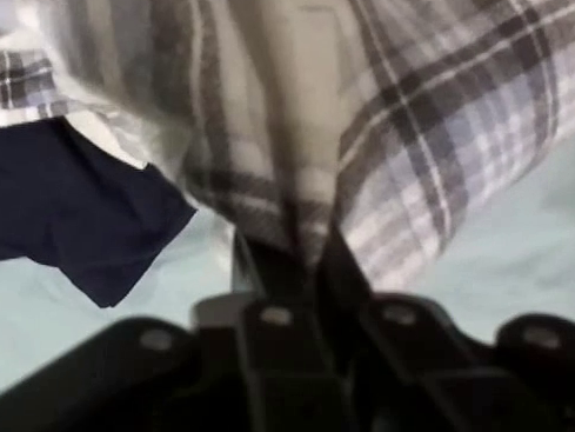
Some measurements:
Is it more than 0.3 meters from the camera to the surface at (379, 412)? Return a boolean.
false
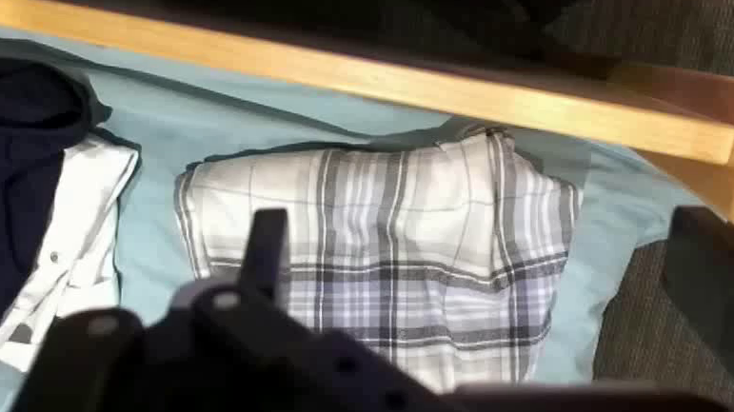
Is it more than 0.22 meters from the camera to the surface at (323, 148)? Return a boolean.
true
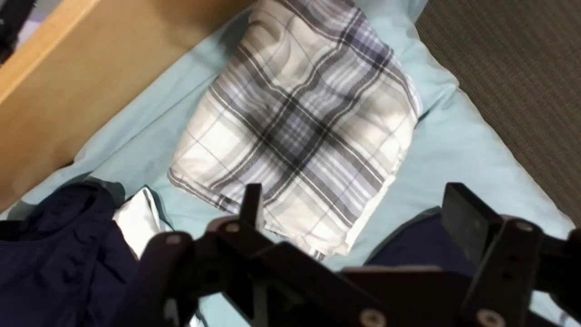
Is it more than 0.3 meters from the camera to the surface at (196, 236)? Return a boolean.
true
